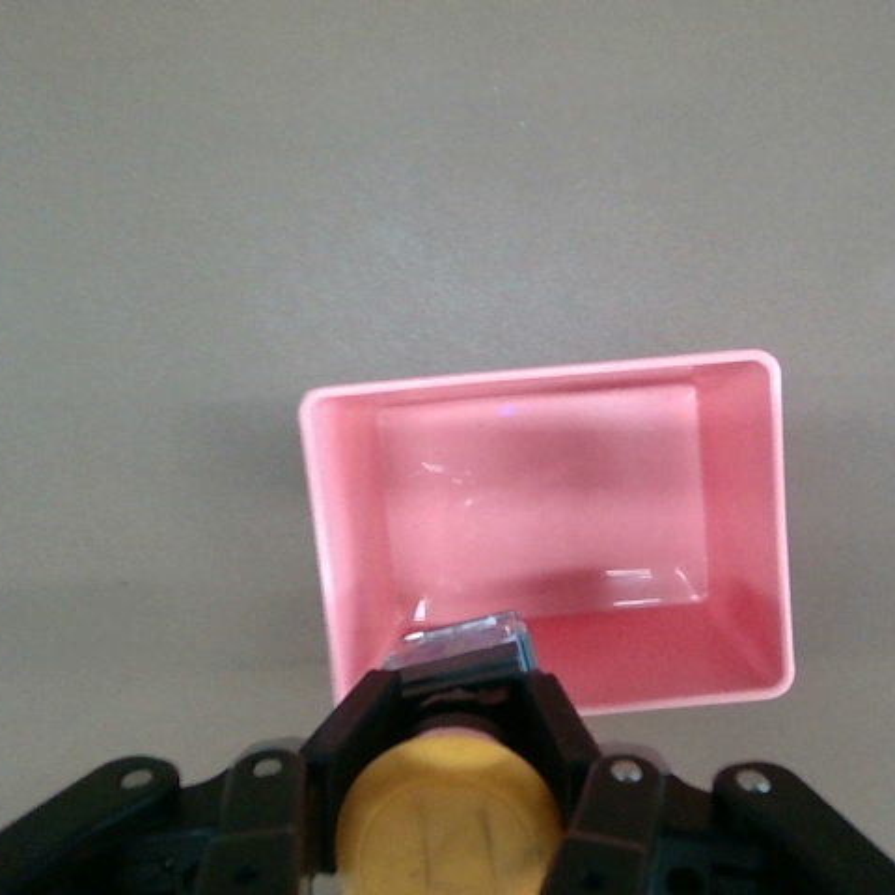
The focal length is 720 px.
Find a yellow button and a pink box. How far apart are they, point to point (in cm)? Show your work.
Yellow button: pixel (444, 821), depth ~ 11.4 cm
Pink box: pixel (733, 539), depth ~ 26.5 cm
Difference in the image plane ~ 9.5 cm
Depth difference = 26.5 - 11.4 = 15.1 cm
Distance = sqrt(difference in the image plane**2 + depth difference**2) = sqrt(9.5**2 + 15.1**2) = 17.8 cm
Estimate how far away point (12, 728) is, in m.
0.303
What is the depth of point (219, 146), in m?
0.279
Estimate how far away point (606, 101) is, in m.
0.277
